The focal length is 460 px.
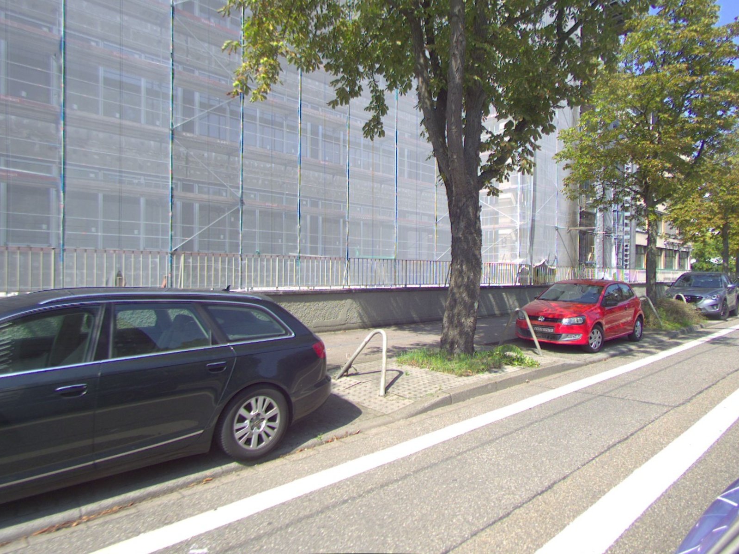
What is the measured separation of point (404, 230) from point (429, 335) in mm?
13101

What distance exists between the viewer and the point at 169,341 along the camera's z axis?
4.80m

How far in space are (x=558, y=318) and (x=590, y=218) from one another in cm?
2777

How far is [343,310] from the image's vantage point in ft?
35.6

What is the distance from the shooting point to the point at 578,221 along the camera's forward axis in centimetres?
3219

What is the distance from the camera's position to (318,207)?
763 inches

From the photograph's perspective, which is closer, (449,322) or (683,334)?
(449,322)

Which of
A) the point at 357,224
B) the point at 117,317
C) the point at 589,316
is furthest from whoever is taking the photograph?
the point at 357,224

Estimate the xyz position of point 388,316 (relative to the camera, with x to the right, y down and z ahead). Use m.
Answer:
(0.48, 0.98, 11.86)

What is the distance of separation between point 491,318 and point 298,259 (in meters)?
8.40

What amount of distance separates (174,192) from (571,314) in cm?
1284

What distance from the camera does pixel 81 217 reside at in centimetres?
1362

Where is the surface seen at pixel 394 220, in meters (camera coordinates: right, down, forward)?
(1.22, -2.67, 22.53)

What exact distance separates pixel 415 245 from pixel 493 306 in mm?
8960

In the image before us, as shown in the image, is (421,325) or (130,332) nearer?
(130,332)

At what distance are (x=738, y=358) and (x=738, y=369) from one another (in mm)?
1389

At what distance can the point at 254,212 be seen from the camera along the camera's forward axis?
17434mm

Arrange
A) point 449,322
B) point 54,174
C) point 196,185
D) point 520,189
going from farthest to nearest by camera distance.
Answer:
1. point 520,189
2. point 196,185
3. point 54,174
4. point 449,322

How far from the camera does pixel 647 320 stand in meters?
11.3

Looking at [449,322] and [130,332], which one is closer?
[130,332]

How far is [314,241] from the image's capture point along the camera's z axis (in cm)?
1929

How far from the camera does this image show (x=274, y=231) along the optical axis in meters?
18.0

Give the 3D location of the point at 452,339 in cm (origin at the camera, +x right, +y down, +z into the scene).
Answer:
(133, 96, 741)
